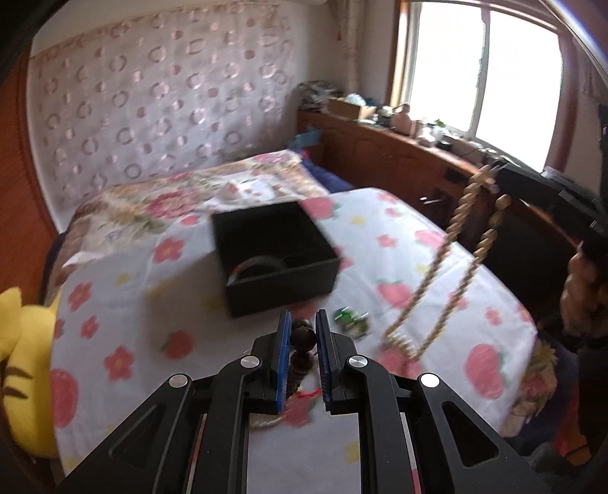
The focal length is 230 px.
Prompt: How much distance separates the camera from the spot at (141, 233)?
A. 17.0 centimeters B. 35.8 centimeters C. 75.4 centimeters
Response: C

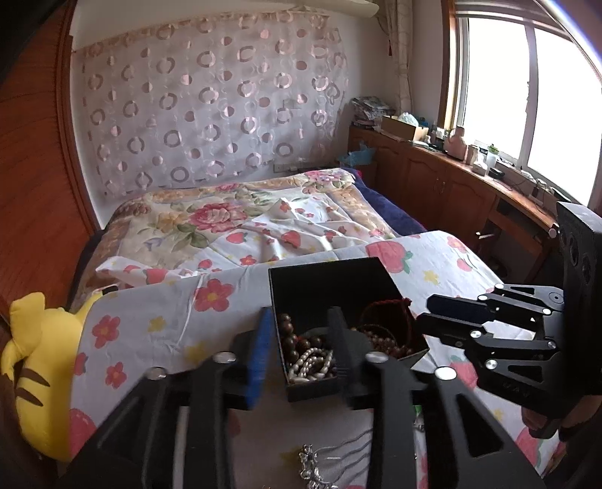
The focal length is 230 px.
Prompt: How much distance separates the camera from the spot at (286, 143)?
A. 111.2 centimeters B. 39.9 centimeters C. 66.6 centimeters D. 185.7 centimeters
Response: D

